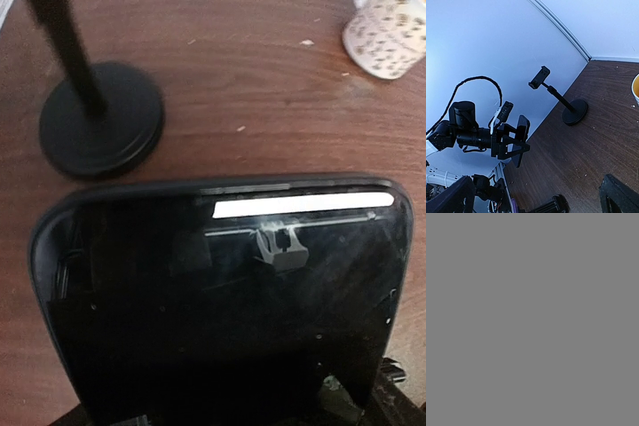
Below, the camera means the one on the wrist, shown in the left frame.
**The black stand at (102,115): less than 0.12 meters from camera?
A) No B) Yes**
A

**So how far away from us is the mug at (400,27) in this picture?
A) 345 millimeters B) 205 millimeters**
B

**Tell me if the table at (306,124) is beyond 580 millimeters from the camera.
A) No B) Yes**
A

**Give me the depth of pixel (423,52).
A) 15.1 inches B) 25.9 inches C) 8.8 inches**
C

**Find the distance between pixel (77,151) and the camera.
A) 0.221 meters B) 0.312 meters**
A

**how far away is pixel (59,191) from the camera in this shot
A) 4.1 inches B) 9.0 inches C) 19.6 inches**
B

